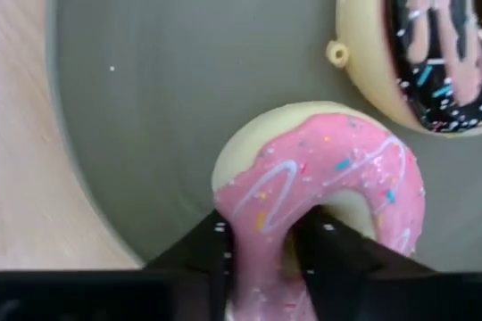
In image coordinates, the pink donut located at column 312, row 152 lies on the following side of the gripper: right.
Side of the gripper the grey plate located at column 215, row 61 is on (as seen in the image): left
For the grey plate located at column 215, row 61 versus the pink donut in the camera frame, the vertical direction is up.
